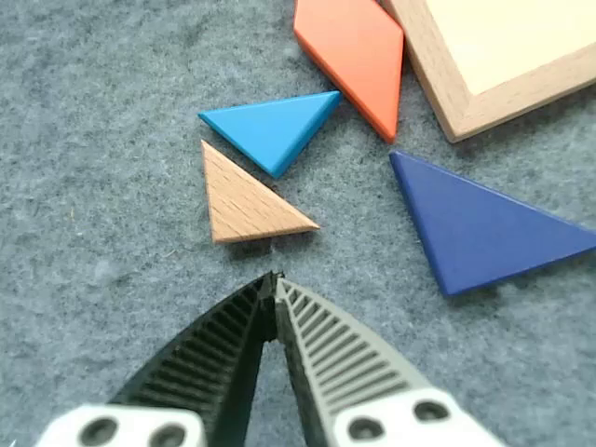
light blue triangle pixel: column 273, row 128
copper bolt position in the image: not in frame
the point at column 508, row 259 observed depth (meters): 0.120
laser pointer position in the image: no laser pointer in view
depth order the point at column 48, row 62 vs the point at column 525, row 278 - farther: point at column 48, row 62
